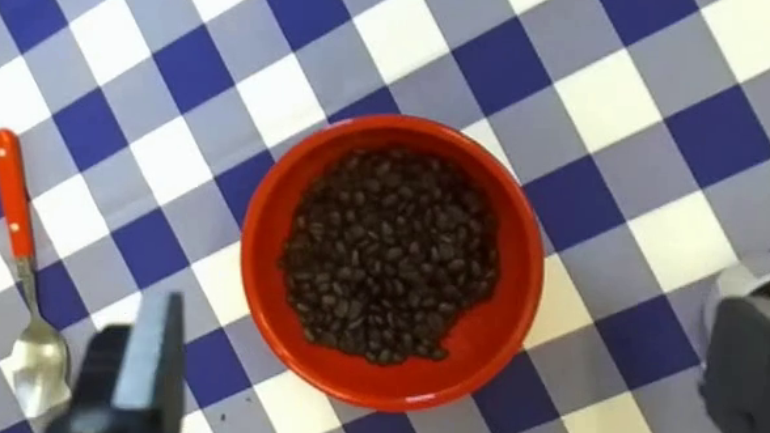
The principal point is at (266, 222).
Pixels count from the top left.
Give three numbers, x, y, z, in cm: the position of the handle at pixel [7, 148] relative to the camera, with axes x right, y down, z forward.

-17.2, -4.8, 64.9

